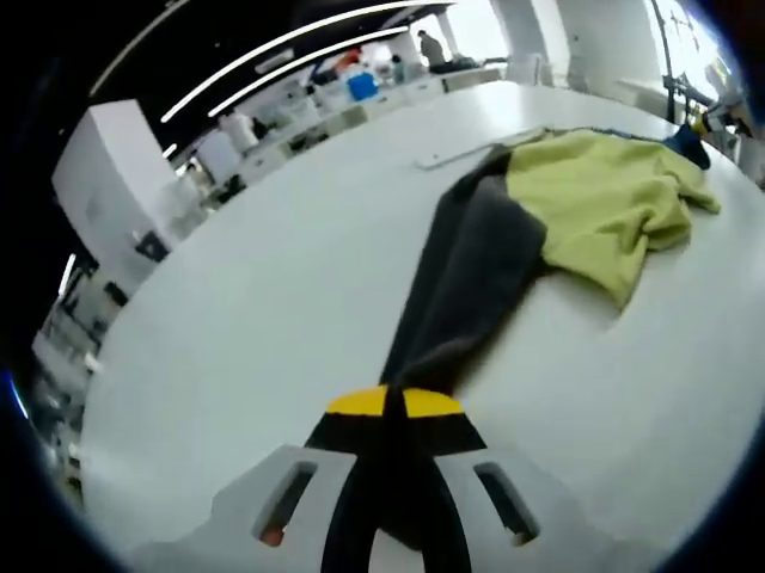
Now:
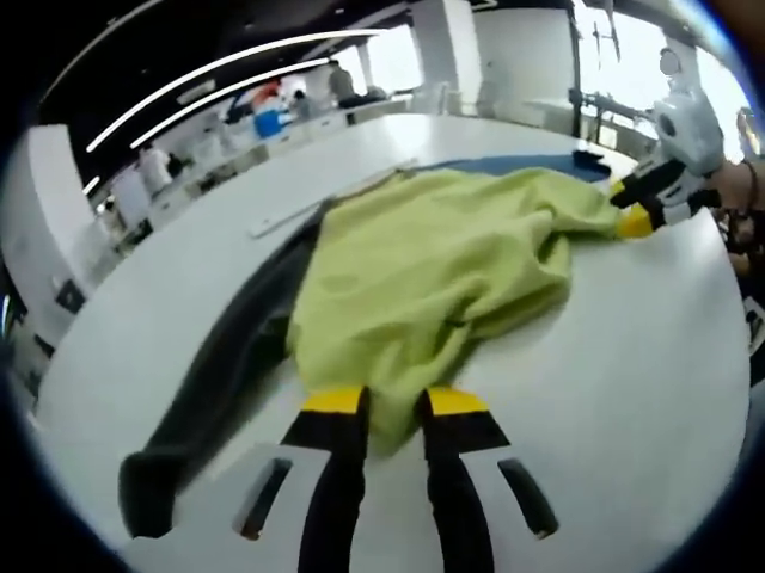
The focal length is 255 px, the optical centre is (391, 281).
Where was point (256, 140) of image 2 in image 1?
[352, 101]
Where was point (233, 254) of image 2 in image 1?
[404, 180]
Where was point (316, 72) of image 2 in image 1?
[398, 39]
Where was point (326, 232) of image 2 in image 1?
[513, 166]
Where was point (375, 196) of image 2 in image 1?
[545, 145]
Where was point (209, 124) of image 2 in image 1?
[291, 91]
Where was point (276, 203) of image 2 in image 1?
[430, 144]
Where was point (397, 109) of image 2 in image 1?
[491, 77]
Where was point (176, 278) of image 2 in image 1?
[326, 203]
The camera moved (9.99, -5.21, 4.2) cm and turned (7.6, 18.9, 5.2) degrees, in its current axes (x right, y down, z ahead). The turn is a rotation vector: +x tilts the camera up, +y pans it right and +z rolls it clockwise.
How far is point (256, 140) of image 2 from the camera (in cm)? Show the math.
In image 1: (352, 101)
Lens distortion: too large to triangulate
Depth: about 172.5 cm
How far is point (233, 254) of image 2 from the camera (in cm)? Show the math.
In image 1: (404, 180)
Lens distortion: too large to triangulate
Depth: about 27.4 cm
